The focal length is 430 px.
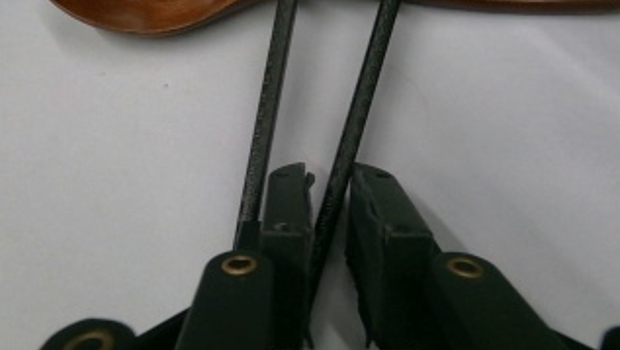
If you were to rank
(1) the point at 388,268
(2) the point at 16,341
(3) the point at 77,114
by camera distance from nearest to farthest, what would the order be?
(1) the point at 388,268 < (2) the point at 16,341 < (3) the point at 77,114

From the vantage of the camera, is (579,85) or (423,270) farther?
(579,85)

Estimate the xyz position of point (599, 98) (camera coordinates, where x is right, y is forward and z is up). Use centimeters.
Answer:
(7.9, 12.0, 2.1)

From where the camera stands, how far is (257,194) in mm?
97

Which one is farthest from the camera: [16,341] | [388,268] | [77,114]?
[77,114]

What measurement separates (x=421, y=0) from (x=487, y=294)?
0.323 ft

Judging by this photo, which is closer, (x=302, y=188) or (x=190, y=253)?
(x=302, y=188)

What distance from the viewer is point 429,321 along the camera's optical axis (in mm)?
66

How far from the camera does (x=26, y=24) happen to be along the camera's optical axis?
0.462 ft

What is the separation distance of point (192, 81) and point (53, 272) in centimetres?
6.7

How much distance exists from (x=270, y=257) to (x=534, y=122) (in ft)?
0.289

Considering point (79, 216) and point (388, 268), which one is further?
point (79, 216)

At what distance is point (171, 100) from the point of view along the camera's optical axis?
127 millimetres

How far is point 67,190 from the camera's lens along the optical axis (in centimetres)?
12.0

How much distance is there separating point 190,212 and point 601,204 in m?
0.106

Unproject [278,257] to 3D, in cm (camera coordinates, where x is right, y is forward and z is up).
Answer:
(-0.5, 6.9, -1.3)

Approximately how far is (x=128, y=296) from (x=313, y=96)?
0.075 m

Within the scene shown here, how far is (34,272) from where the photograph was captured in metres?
0.112

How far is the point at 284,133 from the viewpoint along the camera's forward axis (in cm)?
12.2

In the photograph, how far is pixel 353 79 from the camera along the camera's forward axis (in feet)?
0.414

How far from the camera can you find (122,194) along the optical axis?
0.388 ft

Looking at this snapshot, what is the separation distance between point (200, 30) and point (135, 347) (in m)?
0.107

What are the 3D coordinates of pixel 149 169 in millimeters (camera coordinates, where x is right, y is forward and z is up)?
(-46, 120, 2)
